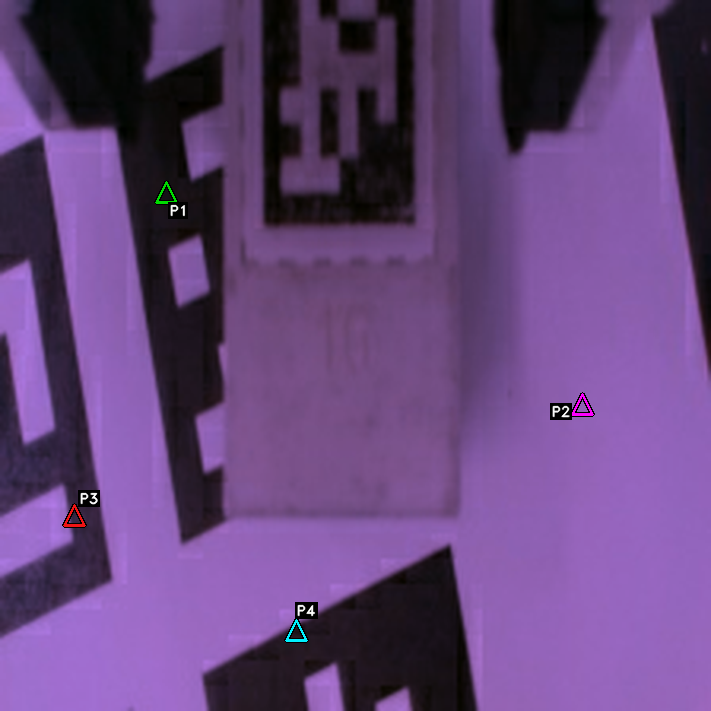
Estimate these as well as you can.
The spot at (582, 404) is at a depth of 0.09 m.
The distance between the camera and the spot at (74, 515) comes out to 0.09 m.
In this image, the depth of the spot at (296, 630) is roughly 0.09 m.
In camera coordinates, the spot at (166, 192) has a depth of 0.09 m.
